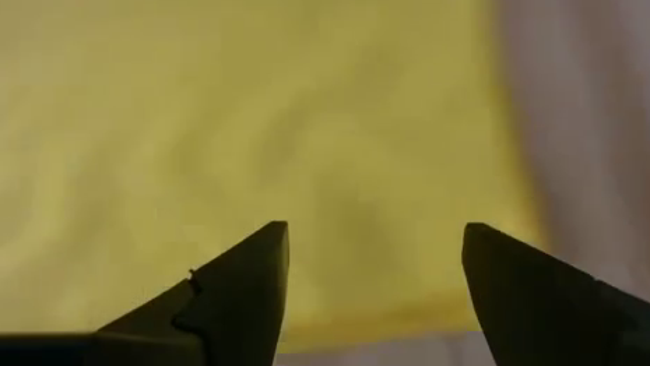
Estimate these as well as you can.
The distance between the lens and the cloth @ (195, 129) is 21 centimeters.
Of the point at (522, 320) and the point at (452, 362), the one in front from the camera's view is the point at (522, 320).
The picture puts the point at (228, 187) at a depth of 21 centimeters.
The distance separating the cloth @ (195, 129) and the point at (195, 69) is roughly 3 centimeters.
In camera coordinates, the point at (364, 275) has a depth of 20 centimeters.
